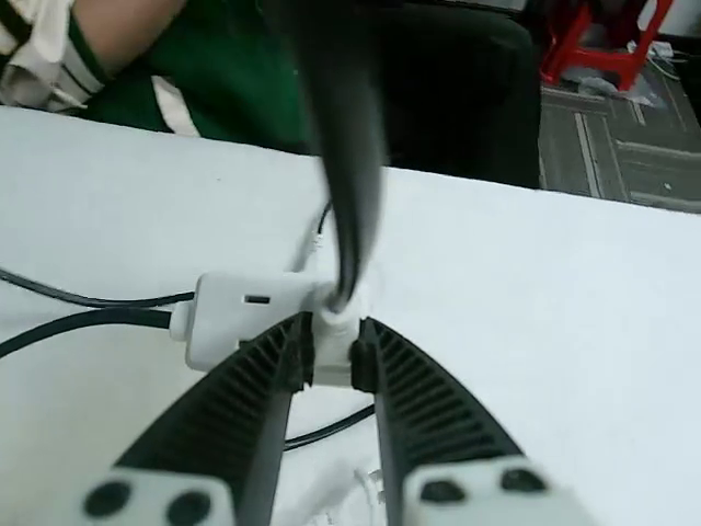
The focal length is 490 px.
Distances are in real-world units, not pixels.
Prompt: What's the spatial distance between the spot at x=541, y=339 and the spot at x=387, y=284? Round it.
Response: Looks like 0.10 m.

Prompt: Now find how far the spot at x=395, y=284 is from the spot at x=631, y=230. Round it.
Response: ~0.19 m

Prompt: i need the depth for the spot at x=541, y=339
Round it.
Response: The camera is 0.31 m from the spot at x=541, y=339.

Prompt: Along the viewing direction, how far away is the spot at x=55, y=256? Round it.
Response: It's roughly 0.32 m from the lens.

